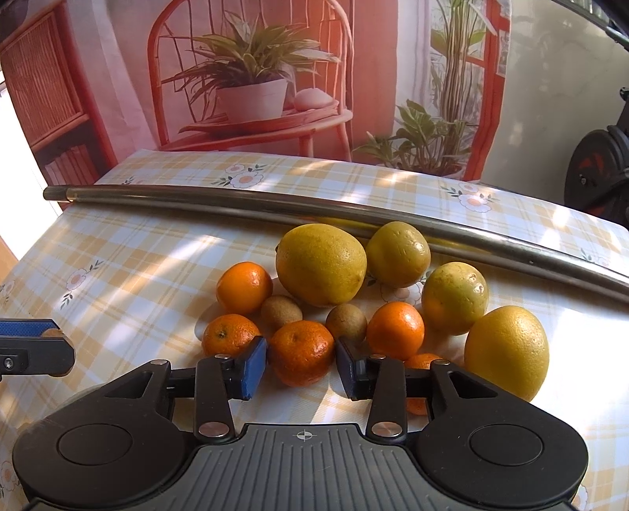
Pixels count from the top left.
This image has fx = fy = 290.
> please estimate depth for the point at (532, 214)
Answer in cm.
That's 26.7 centimetres.
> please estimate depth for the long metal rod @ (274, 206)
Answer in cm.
That's 25.8 centimetres.
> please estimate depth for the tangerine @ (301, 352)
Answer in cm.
That's 13.6 centimetres.
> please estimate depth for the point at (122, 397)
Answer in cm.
That's 6.7 centimetres.
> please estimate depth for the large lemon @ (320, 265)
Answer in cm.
That's 18.0 centimetres.
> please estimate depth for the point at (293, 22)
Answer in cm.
That's 40.7 centimetres.
